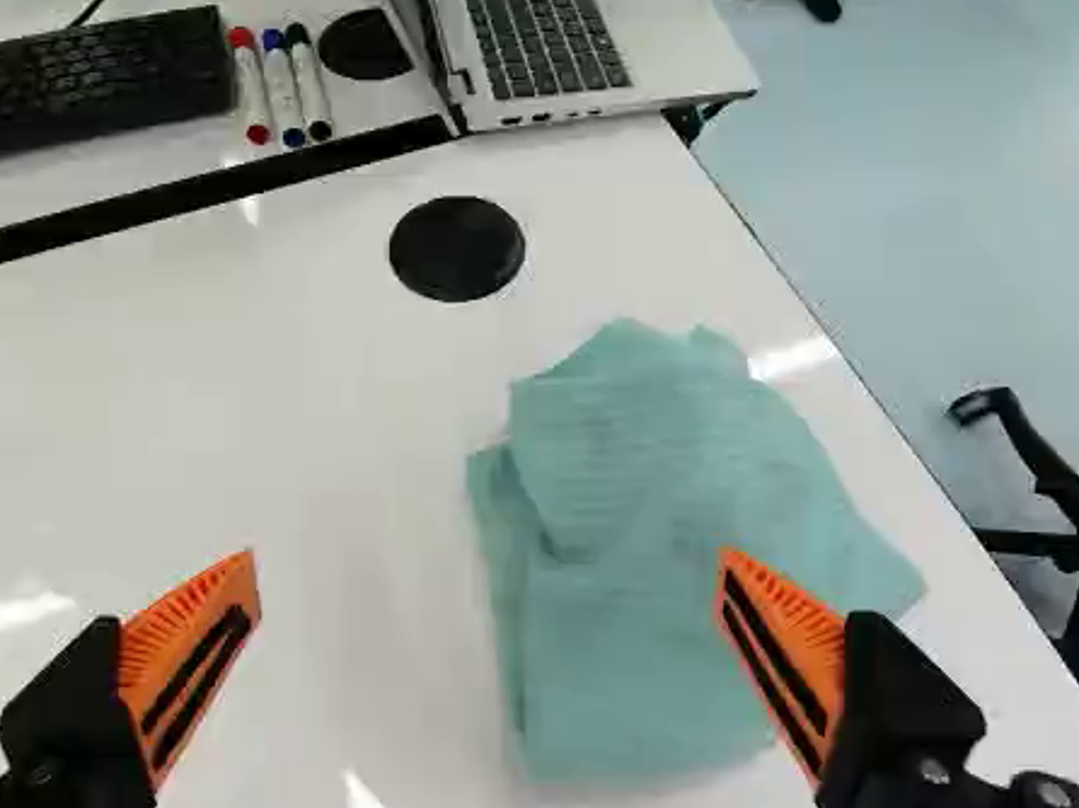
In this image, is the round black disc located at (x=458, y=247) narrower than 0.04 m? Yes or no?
no

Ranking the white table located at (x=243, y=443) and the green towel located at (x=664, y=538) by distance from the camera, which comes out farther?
The white table is more distant.

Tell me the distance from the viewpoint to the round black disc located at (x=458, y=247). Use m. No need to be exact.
0.38 m.

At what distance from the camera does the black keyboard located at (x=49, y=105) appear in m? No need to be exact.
Close to 0.40 m.

